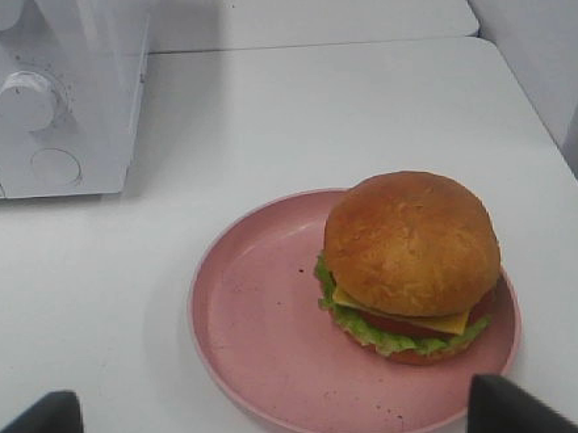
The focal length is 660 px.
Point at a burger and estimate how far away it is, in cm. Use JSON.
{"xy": [406, 270], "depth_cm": 32.7}
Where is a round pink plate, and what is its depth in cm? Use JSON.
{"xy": [275, 352], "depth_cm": 39.8}
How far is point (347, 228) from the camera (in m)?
0.35
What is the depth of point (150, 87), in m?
0.61
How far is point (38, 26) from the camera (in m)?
0.40
